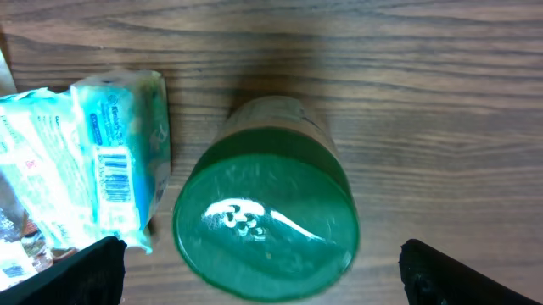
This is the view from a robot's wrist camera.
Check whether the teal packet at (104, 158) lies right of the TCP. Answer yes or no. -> No.
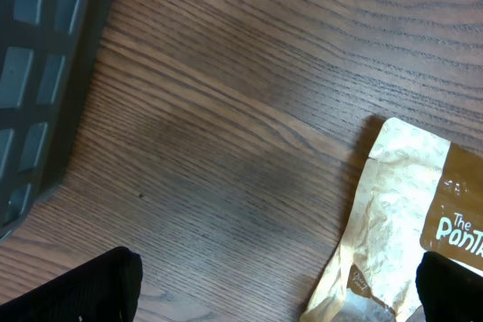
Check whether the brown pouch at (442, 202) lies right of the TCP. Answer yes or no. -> Yes.
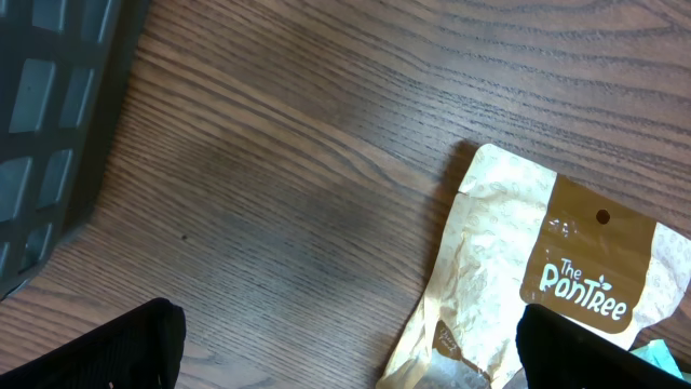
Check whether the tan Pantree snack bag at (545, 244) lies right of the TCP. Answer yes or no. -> Yes.
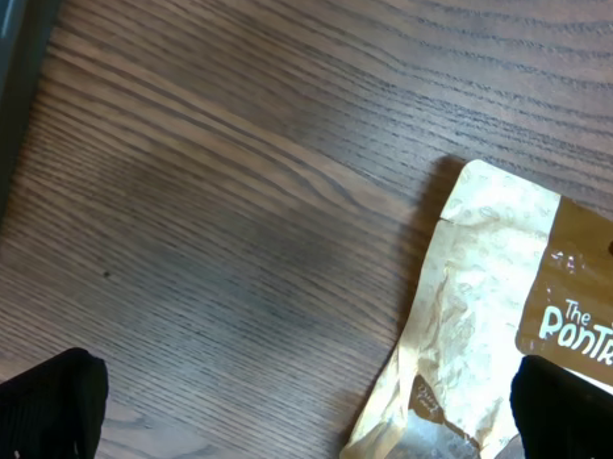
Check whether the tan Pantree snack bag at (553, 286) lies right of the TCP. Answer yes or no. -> Yes.
